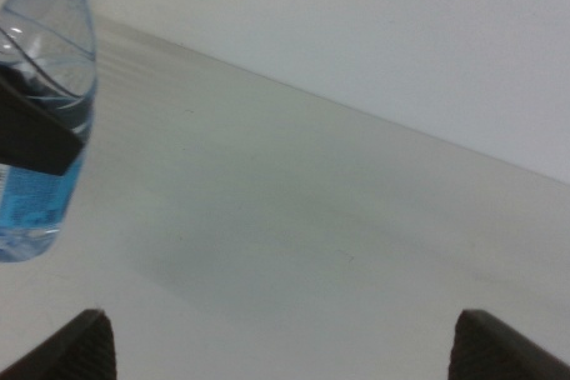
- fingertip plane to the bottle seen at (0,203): 137 millimetres
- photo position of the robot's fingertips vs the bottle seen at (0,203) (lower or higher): lower
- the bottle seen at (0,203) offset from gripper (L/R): 121 millimetres left
